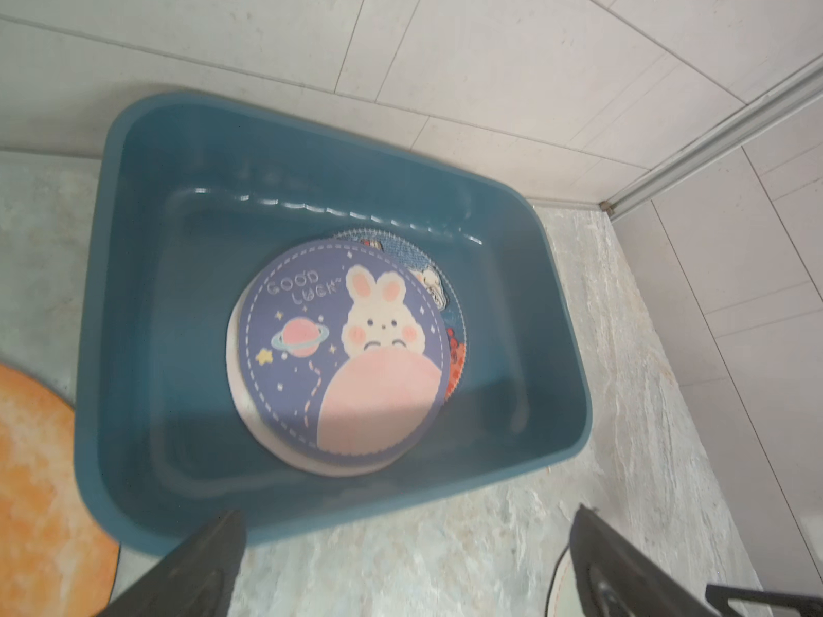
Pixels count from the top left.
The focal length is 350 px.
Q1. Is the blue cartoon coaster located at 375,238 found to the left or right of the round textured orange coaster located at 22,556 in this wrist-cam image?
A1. Right

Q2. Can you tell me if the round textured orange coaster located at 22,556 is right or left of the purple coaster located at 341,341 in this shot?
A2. Left

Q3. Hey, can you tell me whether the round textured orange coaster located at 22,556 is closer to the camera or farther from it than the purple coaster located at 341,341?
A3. Closer

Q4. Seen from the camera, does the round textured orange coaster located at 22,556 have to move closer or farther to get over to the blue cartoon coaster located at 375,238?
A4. Farther

